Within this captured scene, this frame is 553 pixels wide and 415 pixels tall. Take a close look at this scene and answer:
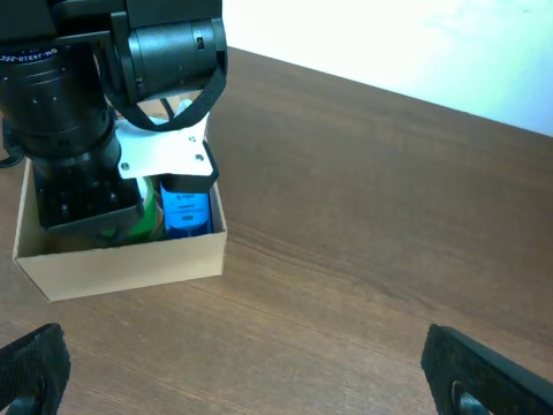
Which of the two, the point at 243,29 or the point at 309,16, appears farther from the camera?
the point at 243,29

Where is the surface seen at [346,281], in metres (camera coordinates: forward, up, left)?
(0.468, -0.091, -0.085)

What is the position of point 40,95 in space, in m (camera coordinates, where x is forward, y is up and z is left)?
(0.179, 0.057, 0.119)

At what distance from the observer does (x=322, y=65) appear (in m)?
0.717

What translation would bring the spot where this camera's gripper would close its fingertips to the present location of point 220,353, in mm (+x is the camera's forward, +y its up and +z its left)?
(296, -119, 52)

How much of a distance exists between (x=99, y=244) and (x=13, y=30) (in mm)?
299

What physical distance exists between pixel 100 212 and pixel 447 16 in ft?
2.005

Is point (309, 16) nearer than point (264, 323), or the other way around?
point (264, 323)

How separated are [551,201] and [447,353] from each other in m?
0.659

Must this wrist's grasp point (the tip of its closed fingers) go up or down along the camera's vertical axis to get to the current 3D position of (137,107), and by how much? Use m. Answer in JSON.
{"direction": "up", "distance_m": 0.094}

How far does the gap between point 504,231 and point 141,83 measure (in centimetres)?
55.4

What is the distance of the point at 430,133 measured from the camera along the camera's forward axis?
0.667m

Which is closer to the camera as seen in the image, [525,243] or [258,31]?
[525,243]

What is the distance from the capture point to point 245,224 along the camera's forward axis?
1.610ft

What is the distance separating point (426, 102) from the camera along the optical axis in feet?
2.366

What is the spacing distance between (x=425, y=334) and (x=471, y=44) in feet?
1.557

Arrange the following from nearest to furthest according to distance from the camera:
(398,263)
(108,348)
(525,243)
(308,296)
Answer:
(108,348), (308,296), (398,263), (525,243)

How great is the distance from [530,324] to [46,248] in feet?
1.886

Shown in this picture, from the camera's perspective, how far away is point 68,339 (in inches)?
14.56

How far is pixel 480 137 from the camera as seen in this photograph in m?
0.683

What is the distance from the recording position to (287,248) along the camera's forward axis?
481 millimetres

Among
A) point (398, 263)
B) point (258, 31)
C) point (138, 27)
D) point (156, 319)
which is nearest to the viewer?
point (138, 27)

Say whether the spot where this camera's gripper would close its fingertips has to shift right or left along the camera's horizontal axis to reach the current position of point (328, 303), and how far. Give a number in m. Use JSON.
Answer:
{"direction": "right", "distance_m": 0.068}

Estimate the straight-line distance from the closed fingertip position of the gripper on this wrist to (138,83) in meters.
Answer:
0.156

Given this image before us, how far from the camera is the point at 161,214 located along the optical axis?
1.378 ft

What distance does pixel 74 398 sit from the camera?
342 millimetres

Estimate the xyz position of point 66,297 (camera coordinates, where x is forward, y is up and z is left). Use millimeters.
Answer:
(392, -99, 230)
